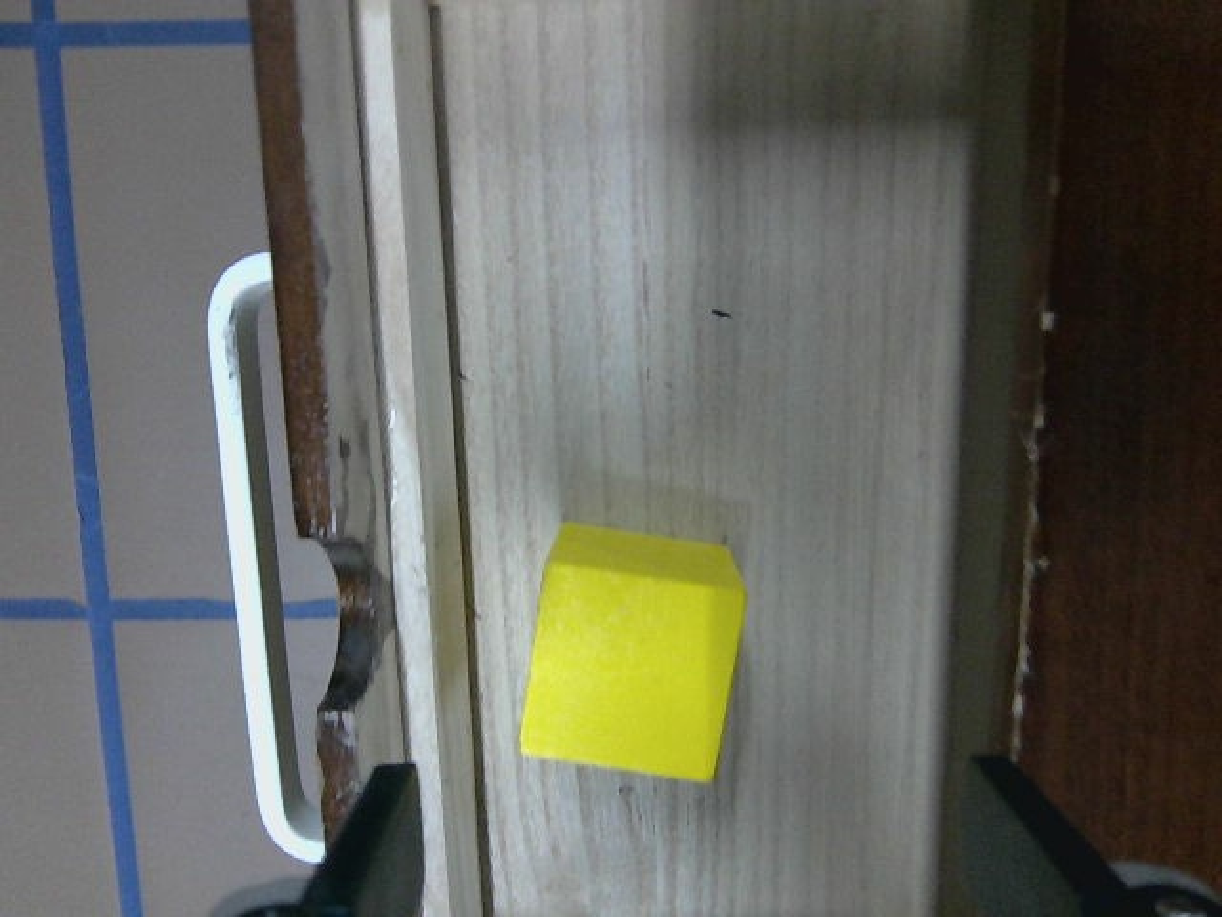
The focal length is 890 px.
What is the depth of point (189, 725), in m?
0.40
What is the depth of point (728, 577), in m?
0.22
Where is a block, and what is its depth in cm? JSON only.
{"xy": [638, 629], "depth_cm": 21.0}
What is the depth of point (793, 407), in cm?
25.1
